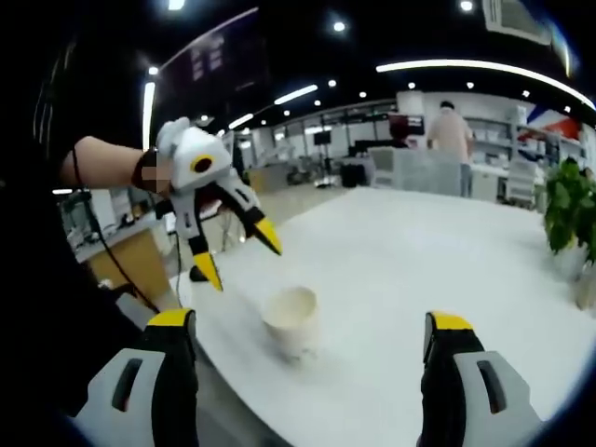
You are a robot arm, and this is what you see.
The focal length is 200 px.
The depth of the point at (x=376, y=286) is 0.4 m.
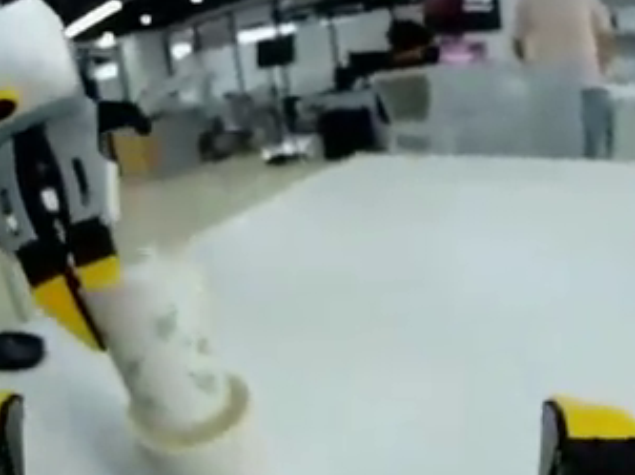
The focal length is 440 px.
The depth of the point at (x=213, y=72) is 5.4 m.
